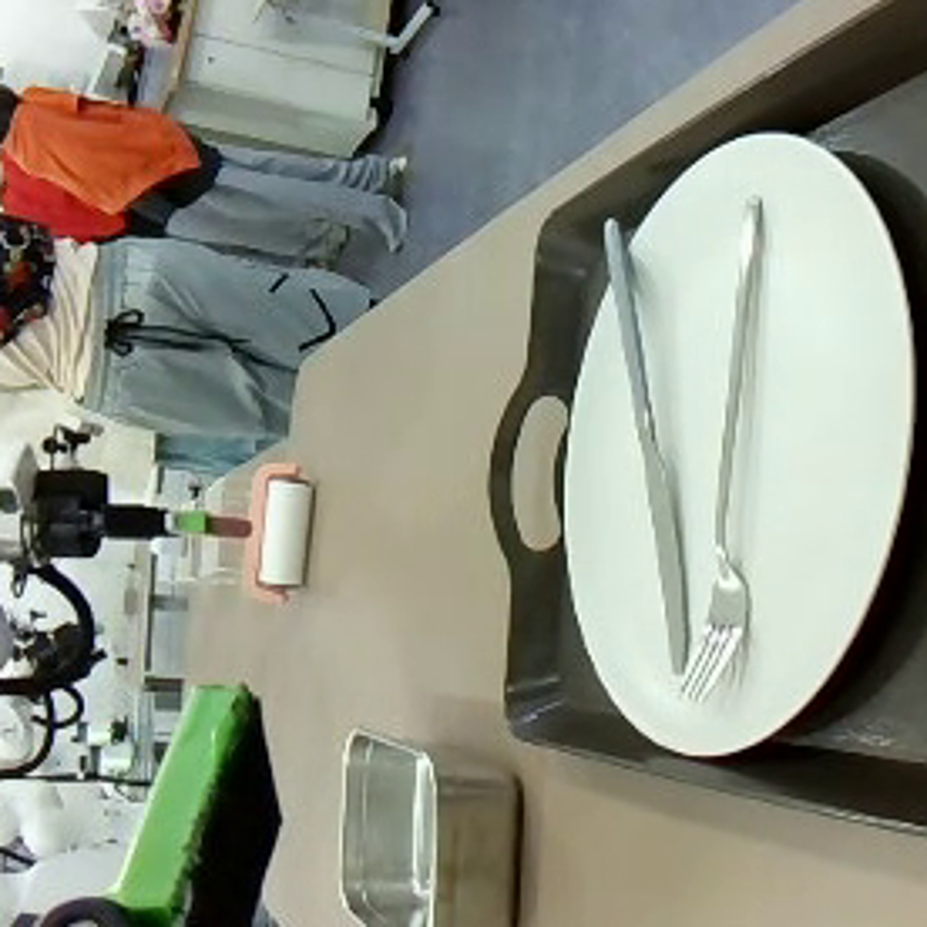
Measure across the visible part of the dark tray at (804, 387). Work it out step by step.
Actual size ≈ 29.6 cm
Opposite edges: (804, 52), (804, 804)
Size in the image = 804 - 52 = 752 px
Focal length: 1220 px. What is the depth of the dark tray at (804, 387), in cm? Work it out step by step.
Depth = focal length · actual size / size in the image = 1220 · 29.6 / 752 = 48.0 cm
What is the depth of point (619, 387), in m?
0.587
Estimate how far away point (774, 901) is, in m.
0.455
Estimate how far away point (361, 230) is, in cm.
428.2
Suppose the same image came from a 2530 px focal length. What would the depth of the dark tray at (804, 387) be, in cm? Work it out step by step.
Depth = focal length · actual size / size in the image = 2530 · 29.6 / 752 = 99.6 cm
